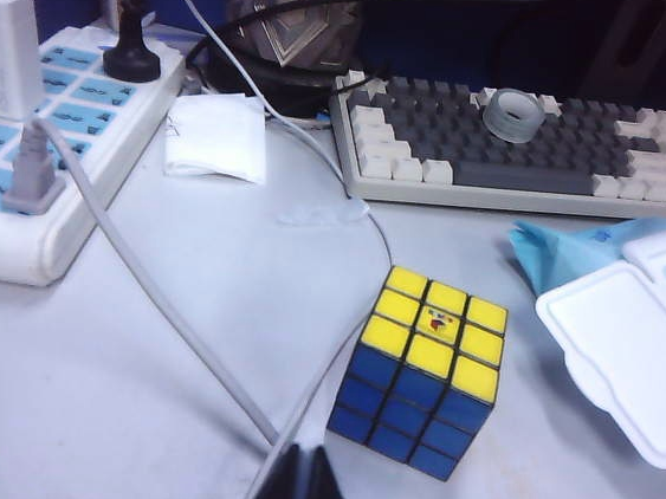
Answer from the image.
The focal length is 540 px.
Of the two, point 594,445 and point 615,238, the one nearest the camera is point 594,445.
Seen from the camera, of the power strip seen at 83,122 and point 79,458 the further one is the power strip seen at 83,122.
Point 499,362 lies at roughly 21.0 centimetres from the camera.
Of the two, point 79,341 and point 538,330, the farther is point 538,330.
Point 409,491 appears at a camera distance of 22.7 centimetres.
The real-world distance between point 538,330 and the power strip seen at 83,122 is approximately 30.3 centimetres.
